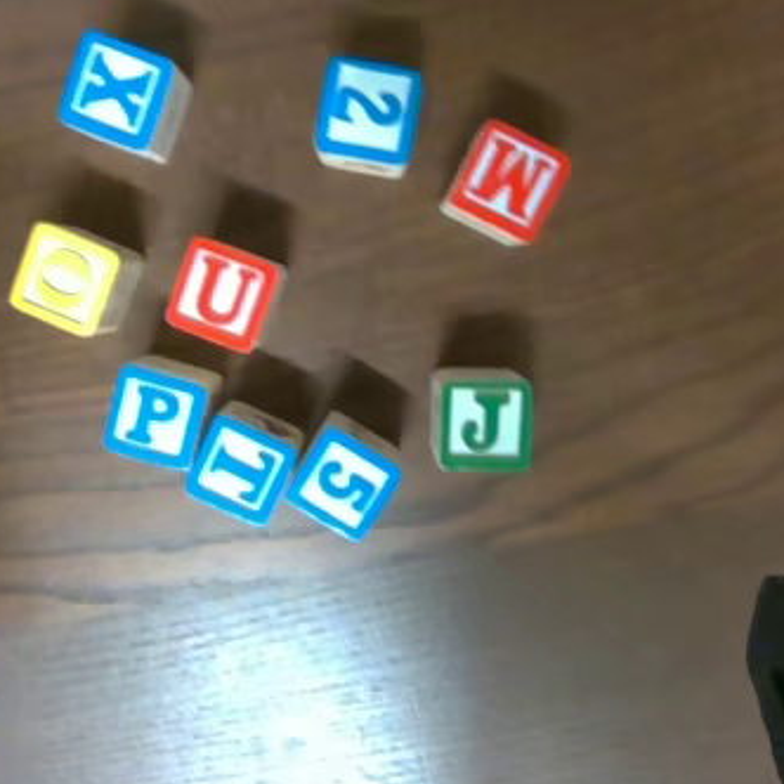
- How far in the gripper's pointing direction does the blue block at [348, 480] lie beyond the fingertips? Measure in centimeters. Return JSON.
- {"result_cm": 14.8}
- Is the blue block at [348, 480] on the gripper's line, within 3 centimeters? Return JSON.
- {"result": false}
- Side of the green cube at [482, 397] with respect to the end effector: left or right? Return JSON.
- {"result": "right"}
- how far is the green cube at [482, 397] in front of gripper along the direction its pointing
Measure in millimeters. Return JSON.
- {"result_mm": 155}
